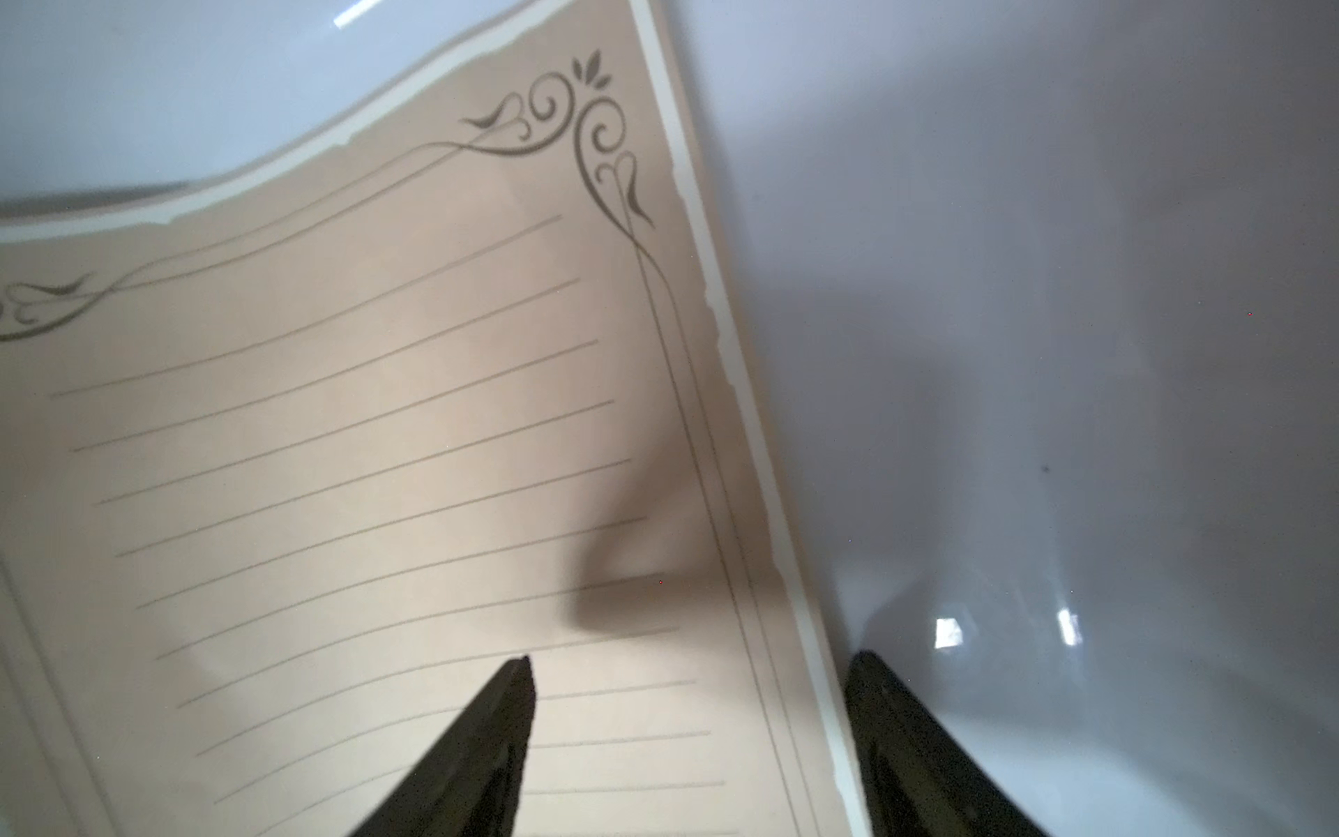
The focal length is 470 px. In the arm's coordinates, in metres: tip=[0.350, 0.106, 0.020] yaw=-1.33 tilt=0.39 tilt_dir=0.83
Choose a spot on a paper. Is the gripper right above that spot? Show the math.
Paper: pixel (379, 451)
Spot straight below the gripper: (688, 658)
Gap right in the image ≈ -0.075 m
Gap up in the image ≈ 0.040 m
Image right, in the arm's axes = (cos(yaw), sin(yaw)) = (cos(-1.33), sin(-1.33)) = (0.238, -0.971)
Image up, in the arm's axes = (-sin(yaw), cos(yaw)) = (0.971, 0.238)
Move = gap right × image right + gap up × image up = -0.075 × (0.238, -0.971) + 0.040 × (0.971, 0.238) = (0.021, 0.082) m
Goal = tip + move = (0.350, 0.106) + (0.021, 0.082) = (0.371, 0.188) m
Distance to move = √(0.021² + 0.082²) = 0.085 m
Lined up (within 0.02 m)? 0.085 ≥ 0.02, so no
